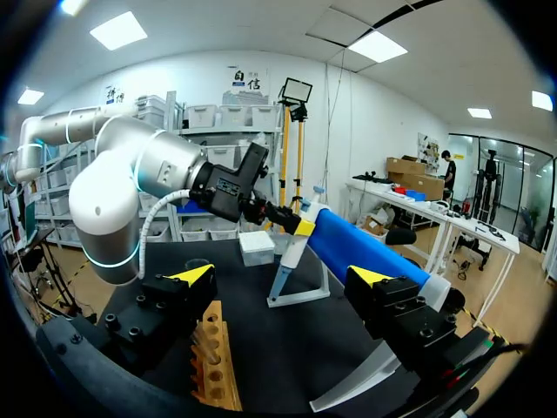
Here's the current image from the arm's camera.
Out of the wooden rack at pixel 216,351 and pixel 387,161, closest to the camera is the wooden rack at pixel 216,351.
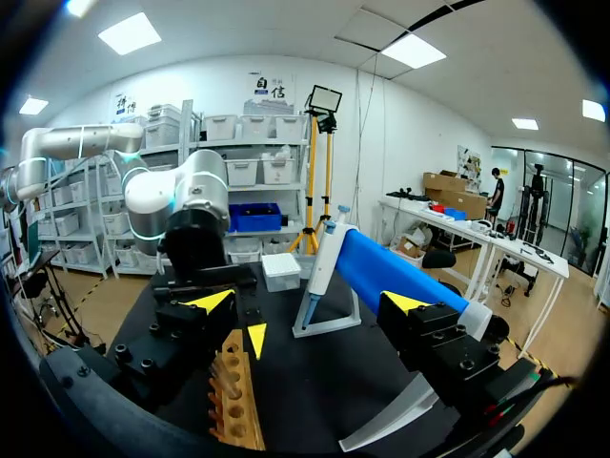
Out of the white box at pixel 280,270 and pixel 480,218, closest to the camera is the white box at pixel 280,270.
